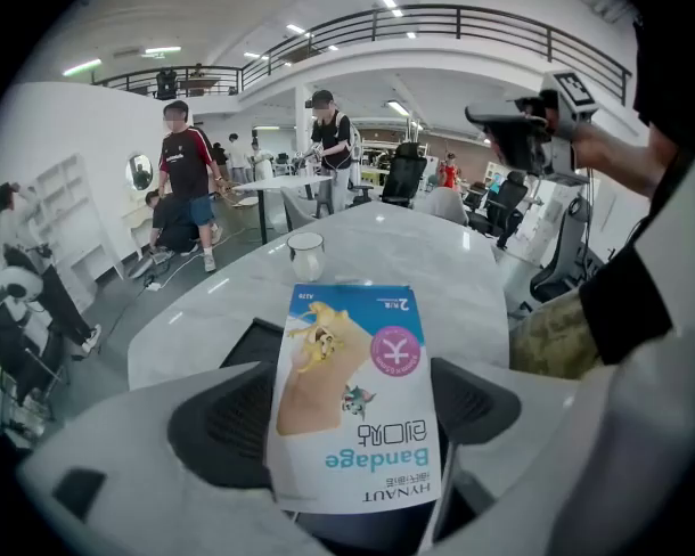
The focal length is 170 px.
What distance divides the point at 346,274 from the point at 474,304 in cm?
31.8

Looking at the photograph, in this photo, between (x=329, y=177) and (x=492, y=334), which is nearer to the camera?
(x=492, y=334)

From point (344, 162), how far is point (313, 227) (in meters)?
1.421

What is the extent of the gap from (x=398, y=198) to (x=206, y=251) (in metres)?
2.010

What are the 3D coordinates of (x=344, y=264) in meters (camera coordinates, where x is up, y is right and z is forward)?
(0.035, -0.008, 0.448)

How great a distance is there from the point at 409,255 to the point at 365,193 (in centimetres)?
162.1

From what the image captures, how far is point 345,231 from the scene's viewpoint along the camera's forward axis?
0.604 metres

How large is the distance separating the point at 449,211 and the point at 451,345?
146.3cm

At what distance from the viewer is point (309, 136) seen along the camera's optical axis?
9.223 ft

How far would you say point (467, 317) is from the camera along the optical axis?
0.317 meters

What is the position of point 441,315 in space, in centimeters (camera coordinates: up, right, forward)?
(-7.7, 19.5, 32.4)

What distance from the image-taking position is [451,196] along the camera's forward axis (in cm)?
127.9

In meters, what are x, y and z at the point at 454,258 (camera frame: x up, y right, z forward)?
(0.065, 0.344, 0.497)

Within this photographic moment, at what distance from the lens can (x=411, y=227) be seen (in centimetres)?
67.1

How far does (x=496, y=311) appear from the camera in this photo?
32.6 cm

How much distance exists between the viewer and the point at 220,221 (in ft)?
8.814

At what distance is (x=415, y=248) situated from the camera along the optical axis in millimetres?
530

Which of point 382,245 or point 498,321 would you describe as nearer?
point 498,321

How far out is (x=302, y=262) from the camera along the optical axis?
1.096ft

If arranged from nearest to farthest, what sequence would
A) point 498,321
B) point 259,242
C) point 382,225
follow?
point 498,321
point 382,225
point 259,242

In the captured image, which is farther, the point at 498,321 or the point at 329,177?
the point at 329,177

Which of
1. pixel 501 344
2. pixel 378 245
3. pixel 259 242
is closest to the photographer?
pixel 501 344

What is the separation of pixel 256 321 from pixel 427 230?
2.241 ft
